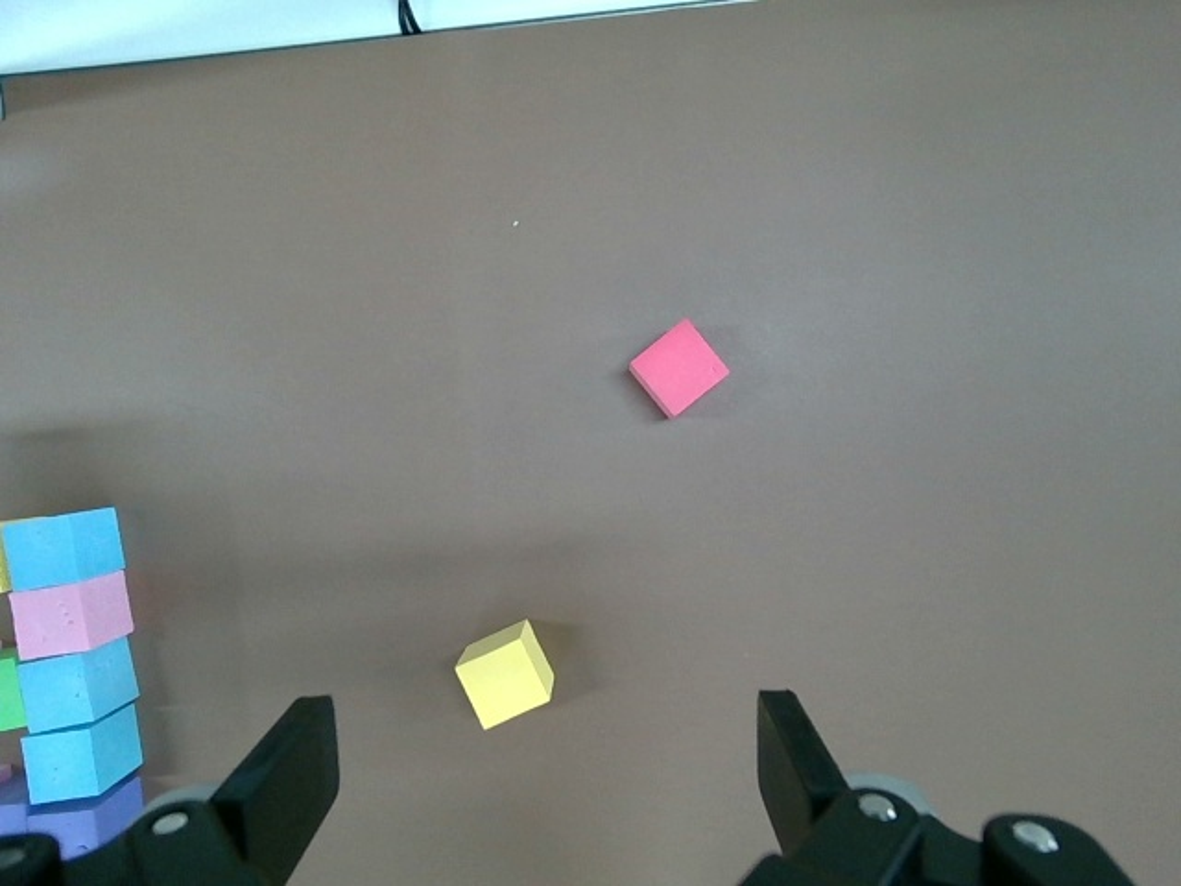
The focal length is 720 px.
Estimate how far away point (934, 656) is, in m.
0.648
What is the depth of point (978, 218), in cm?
63.4
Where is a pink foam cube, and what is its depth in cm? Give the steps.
Position in the image: (678, 368)
Edges: (649, 392), (708, 345)
Span in pixels = sqrt((708 - 649)**2 + (392 - 345)**2) = 75 px
Real span ~ 6.2 cm
Depth = focal length * real span / span in pixels = 720 * 6.2 / 75 = 59.5 cm
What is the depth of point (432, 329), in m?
0.654
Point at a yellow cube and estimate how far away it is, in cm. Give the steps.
Position in the image: (506, 674)
Edges: (467, 692), (544, 656)
Span in pixels = sqrt((544 - 467)**2 + (692 - 656)**2) = 85 px
Real span ~ 7.1 cm
Depth = focal length * real span / span in pixels = 720 * 7.1 / 85 = 60.1 cm
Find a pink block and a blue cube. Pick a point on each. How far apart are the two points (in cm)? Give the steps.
Pink block: pixel (63, 619), depth ~ 61.4 cm
Blue cube: pixel (67, 549), depth ~ 61.2 cm
Difference in the image plane ~ 6.1 cm
Depth difference = 61.4 - 61.2 = 0.2 cm
Straight-line distance = sqrt(difference in the image plane**2 + depth difference**2) = sqrt(6.1**2 + 0.2**2) = 6.1 cm
